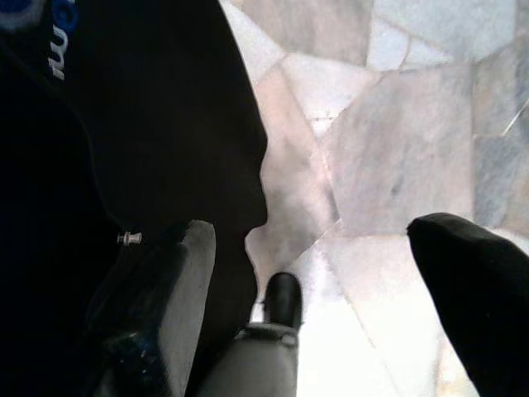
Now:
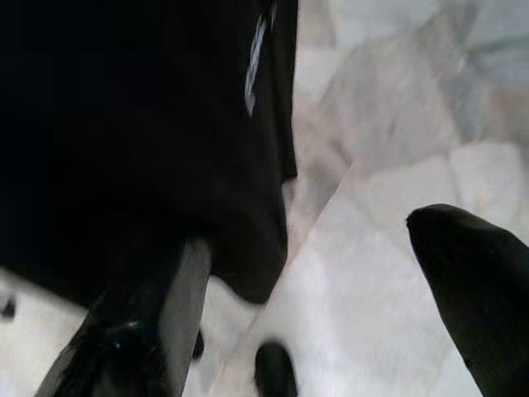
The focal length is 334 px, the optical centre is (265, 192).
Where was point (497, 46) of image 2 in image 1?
out of view
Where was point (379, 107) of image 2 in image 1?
[391, 157]
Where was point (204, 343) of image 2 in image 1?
hidden
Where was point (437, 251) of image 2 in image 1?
on the gripper
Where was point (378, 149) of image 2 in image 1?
[371, 207]
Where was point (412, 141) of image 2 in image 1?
[415, 206]
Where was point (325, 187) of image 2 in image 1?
[300, 235]
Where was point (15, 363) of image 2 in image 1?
out of view
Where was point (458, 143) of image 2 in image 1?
hidden
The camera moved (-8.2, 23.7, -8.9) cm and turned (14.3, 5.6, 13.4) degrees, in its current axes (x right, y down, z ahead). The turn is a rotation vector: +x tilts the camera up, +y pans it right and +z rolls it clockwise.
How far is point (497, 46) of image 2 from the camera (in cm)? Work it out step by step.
Match in image 1: out of view, so can't triangulate
Estimated depth ≈ 80.5 cm
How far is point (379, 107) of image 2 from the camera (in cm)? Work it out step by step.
Match in image 1: (391, 157)
Lens distortion: small
Without the rotation = (391, 157) rotated by (-14.3, -5.6, -13.4) degrees = (353, 216)
Parallax in y = 216 - 107 = 109 px
Pixels from centre = 216 - 192 = 24 px
Depth = (focal length × move down - pixels from centre × move ahead) / parallax = (334 × 23.7 - 24 × (-8.9)) / 109 = (7915.8 - (-213.6)) / 109 = 8129.4 / 109 = 74.6 cm
